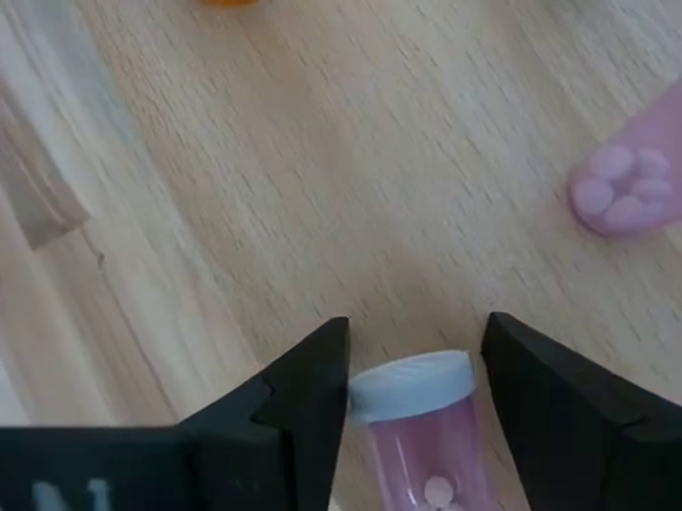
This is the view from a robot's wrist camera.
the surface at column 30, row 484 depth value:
39 mm
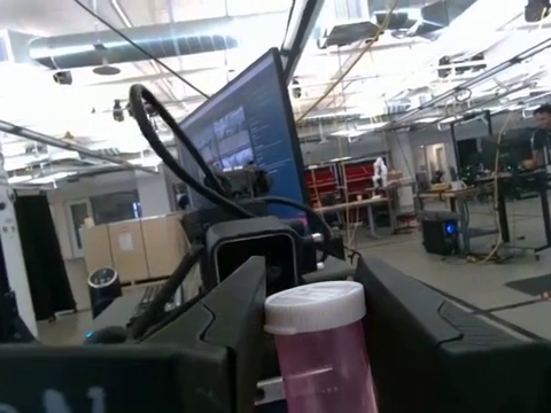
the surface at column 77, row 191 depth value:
4859 mm
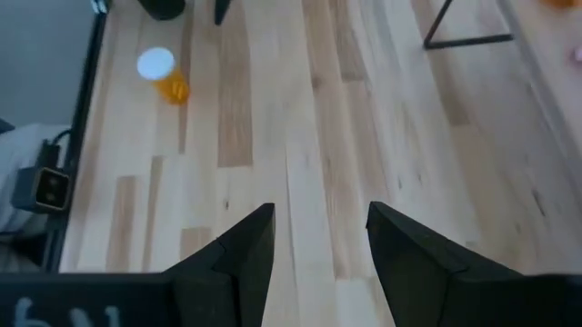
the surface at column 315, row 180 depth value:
371 mm
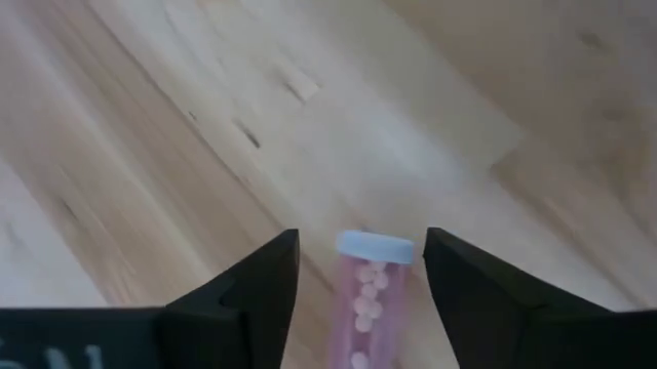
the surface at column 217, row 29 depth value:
149 mm
